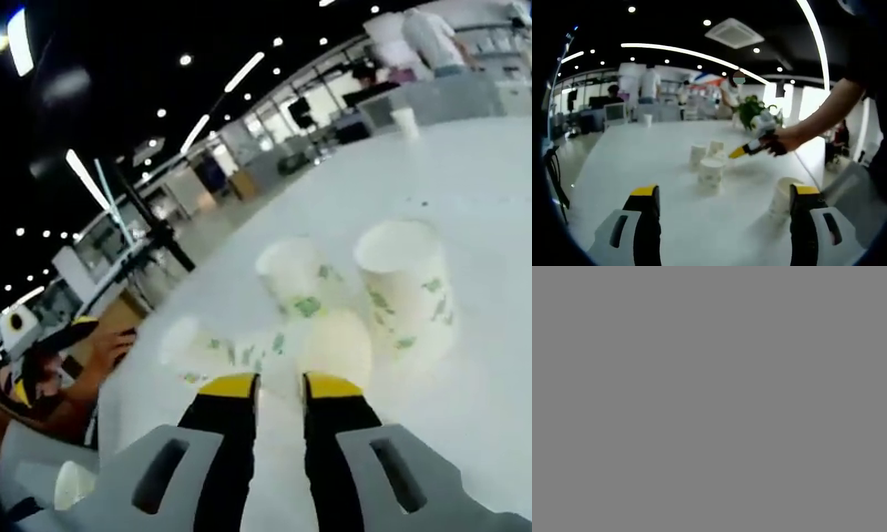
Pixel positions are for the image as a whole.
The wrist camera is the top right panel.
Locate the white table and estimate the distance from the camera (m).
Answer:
(632, 160), 0.338 m

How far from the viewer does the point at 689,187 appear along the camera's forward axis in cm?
28.5

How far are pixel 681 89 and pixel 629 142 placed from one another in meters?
3.954

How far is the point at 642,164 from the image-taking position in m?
0.331

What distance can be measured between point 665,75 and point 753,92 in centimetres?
435.4

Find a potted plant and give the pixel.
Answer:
[747,111]

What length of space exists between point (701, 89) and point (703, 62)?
4.406ft

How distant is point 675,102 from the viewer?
4785 mm

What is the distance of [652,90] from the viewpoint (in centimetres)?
190.6

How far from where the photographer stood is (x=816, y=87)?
11.736 feet

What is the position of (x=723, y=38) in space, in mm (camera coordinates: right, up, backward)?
(44, 2091, -1879)

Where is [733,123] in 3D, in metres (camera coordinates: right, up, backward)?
(0.104, 0.109, -1.008)

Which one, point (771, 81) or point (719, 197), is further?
point (771, 81)

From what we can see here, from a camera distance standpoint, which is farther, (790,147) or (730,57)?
(730,57)

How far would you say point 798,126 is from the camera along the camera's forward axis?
1.092ft

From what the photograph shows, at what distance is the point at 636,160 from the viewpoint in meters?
0.348

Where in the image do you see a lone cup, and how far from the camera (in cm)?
[646,118], 77.1 cm

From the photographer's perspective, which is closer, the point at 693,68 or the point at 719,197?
the point at 719,197

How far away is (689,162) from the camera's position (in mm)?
378

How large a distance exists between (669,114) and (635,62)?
447.4 cm
